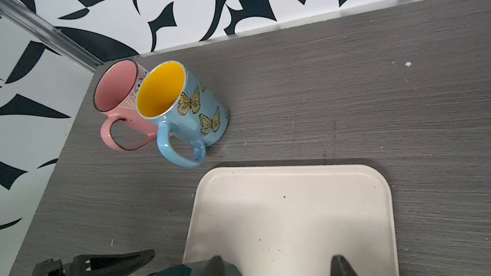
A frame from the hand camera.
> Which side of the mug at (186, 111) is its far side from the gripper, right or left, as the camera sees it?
left
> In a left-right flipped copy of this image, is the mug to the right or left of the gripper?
right
